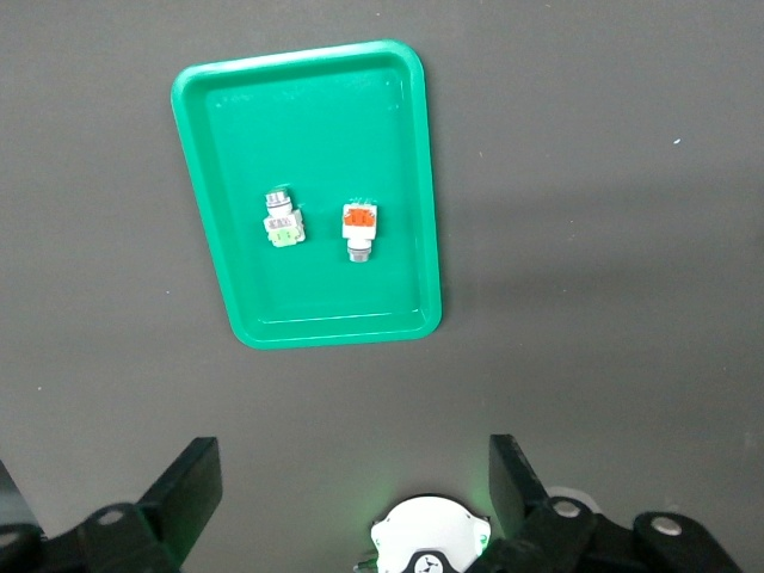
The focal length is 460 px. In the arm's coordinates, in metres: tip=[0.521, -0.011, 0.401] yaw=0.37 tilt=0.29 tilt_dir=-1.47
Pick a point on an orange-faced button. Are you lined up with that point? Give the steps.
Orange-faced button: pixel (359, 228)
Spot straight below the gripper: (403, 218)
Error right in the image ≈ -0.047 m
Error up in the image ≈ -0.003 m
Image right, in the arm's axes = (cos(yaw), sin(yaw)) = (cos(0.37), sin(0.37)) = (0.932, 0.362)
Image up, in the arm's axes = (-sin(yaw), cos(yaw)) = (-0.362, 0.932)
Move = error right × image right + error up × image up = -0.047 × (0.932, 0.362) + (-0.003) × (-0.362, 0.932) = (-0.043, -0.020) m
New position = tip + move = (0.521, -0.011) + (-0.043, -0.020) = (0.478, -0.031) m
Length of the move = √((-0.043)² + (-0.020)²) = 0.047 m
Lined up (within 0.02 m)? 0.047 ≥ 0.02, so no
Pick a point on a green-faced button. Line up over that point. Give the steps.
Green-faced button: pixel (283, 223)
Spot straight below the gripper: (403, 218)
Error right in the image ≈ -0.134 m
Error up in the image ≈ 0.003 m
Image right, in the arm's axes = (cos(yaw), sin(yaw)) = (cos(0.37), sin(0.37)) = (0.932, 0.362)
Image up, in the arm's axes = (-sin(yaw), cos(yaw)) = (-0.362, 0.932)
Move = error right × image right + error up × image up = -0.134 × (0.932, 0.362) + 0.003 × (-0.362, 0.932) = (-0.126, -0.046) m
New position = tip + move = (0.521, -0.011) + (-0.126, -0.046) = (0.395, -0.057) m
Length of the move = √((-0.126)² + (-0.046)²) = 0.134 m
Lined up to begin with (within 0.02 m)? 0.134 ≥ 0.02, so no
